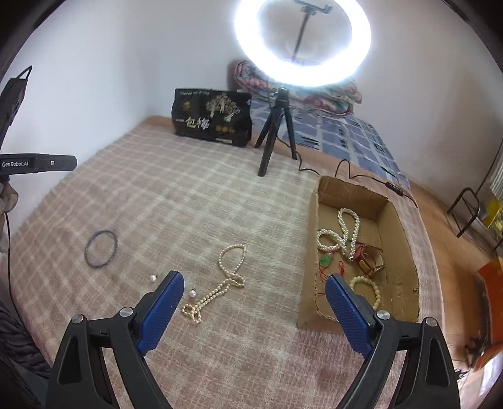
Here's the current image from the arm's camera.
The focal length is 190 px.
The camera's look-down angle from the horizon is 43°.
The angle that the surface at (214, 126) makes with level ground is 76°.
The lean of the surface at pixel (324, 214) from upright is 89°.
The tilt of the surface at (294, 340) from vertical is 90°.
